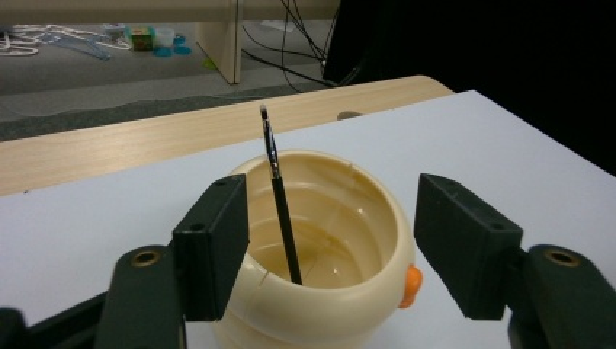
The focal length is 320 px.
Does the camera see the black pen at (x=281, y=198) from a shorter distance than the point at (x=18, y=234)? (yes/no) yes
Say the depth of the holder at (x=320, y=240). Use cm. 22.1
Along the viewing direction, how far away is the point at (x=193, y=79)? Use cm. 163.0
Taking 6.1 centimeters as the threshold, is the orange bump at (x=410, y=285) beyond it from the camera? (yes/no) yes
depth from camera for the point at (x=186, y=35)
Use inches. 78.0
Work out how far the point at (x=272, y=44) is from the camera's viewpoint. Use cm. 206.1
